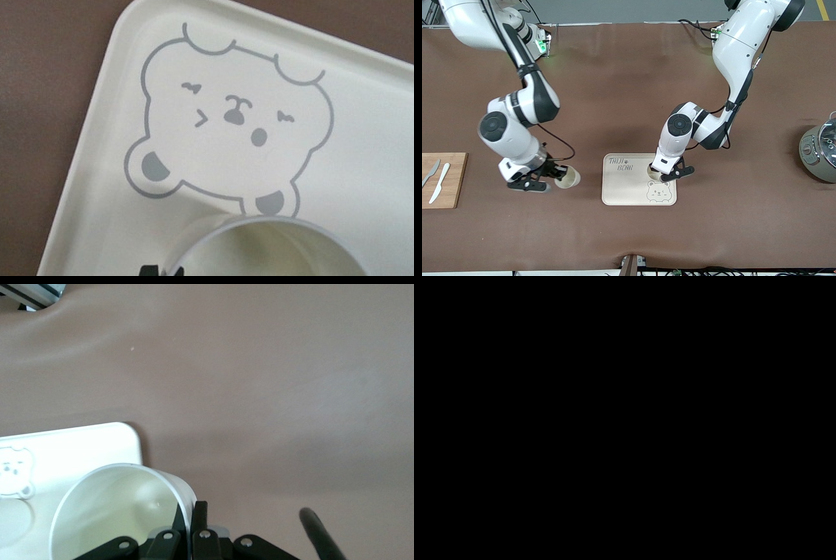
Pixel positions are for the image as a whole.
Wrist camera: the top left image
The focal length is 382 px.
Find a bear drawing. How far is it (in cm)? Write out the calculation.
Pixel: (230, 125)
Edge pixels: (144, 105), (326, 140)
Size in the image = √((326 - 144)² + (140 - 105)²) = 185 px
Physical size ≈ 9.7 cm
Depth = focal length × physical size / size in the image = 382 × 9.7 / 185 = 20.0 cm
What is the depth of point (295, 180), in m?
0.199
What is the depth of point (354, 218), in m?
0.202
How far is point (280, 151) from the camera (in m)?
0.198
